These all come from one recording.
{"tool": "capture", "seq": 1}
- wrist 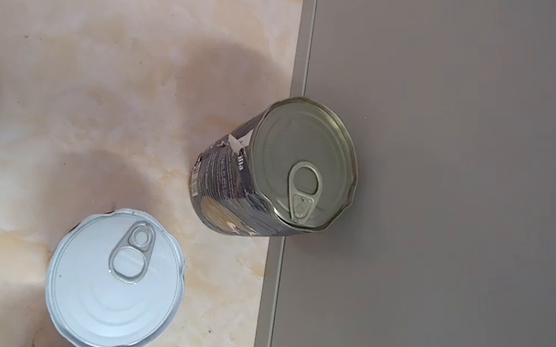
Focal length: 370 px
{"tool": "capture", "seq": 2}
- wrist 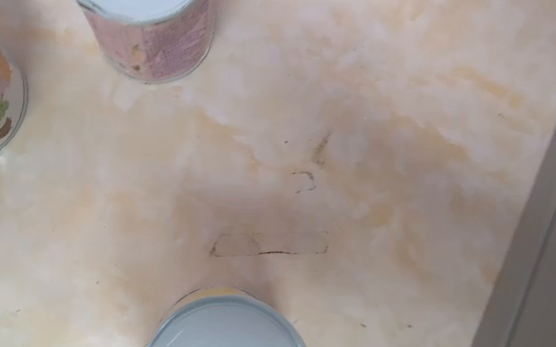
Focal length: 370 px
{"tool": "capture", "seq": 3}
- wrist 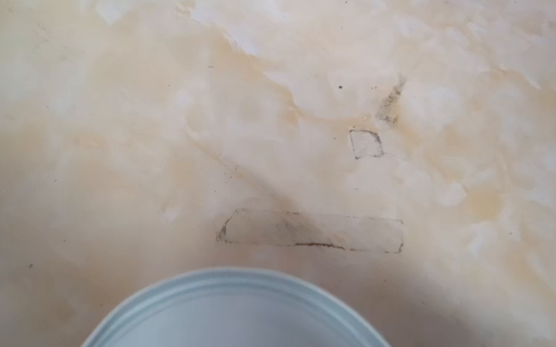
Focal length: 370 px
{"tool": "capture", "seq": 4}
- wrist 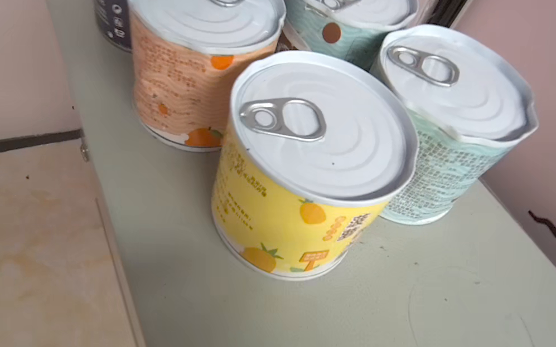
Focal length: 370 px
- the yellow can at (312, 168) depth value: 0.135 metres
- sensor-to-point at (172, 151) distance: 0.196 metres
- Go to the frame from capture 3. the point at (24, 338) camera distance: 0.109 metres
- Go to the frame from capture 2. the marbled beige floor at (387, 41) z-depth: 0.258 metres
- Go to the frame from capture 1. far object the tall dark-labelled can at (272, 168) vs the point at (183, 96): the point at (183, 96)
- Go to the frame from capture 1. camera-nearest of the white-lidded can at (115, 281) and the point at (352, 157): the white-lidded can at (115, 281)
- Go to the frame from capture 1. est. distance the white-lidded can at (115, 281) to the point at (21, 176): 0.101 metres
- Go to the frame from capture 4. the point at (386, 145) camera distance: 0.152 metres
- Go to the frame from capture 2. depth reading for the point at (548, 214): 0.256 metres
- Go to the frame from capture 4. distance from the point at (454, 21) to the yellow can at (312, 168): 0.838 metres
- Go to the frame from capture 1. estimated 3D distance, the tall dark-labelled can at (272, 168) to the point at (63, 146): 0.149 metres
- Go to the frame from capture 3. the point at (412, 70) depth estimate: 0.170 metres
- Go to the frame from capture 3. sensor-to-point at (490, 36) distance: 0.185 metres
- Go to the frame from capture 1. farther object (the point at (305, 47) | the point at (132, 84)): the point at (305, 47)
